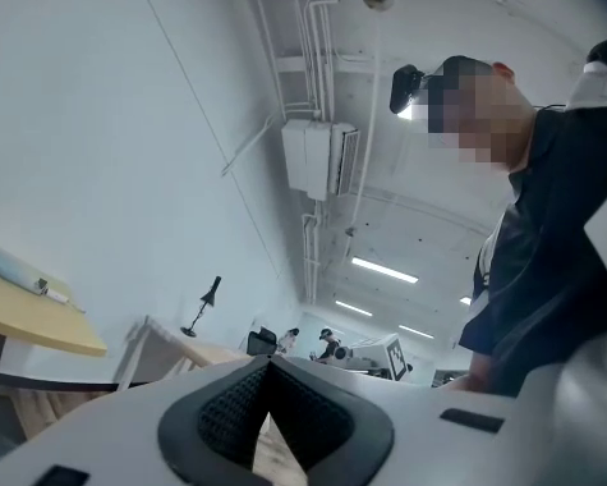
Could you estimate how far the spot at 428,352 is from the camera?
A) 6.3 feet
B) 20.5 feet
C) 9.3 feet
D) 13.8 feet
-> B
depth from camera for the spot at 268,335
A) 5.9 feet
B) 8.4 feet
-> B
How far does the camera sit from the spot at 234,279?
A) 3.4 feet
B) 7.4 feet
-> B
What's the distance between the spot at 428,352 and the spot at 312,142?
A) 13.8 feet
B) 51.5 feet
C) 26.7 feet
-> C
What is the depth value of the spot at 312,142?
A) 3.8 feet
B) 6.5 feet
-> B
